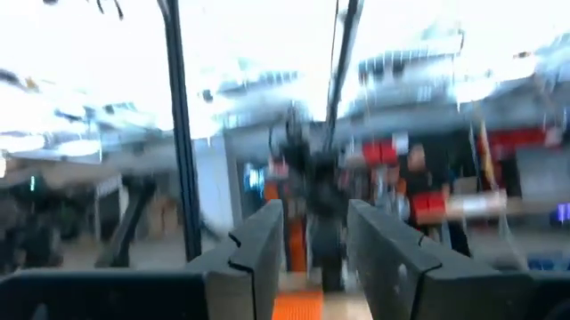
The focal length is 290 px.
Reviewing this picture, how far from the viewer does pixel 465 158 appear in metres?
3.74

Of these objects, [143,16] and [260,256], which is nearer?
[260,256]

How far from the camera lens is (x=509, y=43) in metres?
3.23

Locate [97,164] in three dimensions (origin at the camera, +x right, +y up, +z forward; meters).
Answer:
(-2.925, -0.020, 4.419)

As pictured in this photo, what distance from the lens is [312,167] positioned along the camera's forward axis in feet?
1.73

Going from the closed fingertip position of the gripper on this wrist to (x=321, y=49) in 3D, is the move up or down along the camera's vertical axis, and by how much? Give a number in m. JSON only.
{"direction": "up", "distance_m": 1.337}

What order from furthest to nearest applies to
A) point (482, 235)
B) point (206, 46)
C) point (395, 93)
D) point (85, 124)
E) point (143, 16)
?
point (85, 124) > point (395, 93) > point (482, 235) > point (206, 46) > point (143, 16)

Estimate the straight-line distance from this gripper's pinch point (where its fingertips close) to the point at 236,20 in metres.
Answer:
3.22

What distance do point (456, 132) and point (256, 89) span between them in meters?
2.72

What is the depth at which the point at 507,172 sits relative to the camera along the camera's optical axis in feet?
11.58

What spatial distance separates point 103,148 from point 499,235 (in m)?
5.53

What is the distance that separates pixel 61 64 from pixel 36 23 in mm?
553

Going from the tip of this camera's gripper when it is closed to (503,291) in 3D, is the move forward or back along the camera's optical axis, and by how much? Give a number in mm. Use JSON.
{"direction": "back", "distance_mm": 70}

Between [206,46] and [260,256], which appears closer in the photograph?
[260,256]

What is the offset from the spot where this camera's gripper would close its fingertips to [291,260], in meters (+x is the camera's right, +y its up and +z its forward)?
(0.028, -0.864, 2.507)

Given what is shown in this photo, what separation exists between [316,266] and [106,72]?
3.72 m

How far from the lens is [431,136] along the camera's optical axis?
12.659ft

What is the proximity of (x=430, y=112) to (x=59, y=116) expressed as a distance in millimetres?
5185

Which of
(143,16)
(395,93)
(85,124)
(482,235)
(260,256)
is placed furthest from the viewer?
(85,124)

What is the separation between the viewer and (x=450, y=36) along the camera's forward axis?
315.0cm

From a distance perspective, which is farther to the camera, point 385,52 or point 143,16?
point 385,52

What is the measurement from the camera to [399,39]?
316.6cm

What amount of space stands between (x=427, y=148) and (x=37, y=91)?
504.0 cm

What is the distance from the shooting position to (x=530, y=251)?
3056mm

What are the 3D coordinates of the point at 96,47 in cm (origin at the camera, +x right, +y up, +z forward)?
(-203.9, 124.2, 305.9)

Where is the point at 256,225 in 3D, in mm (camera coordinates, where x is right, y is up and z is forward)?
(-9, -17, 81)

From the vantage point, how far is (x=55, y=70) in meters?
3.31
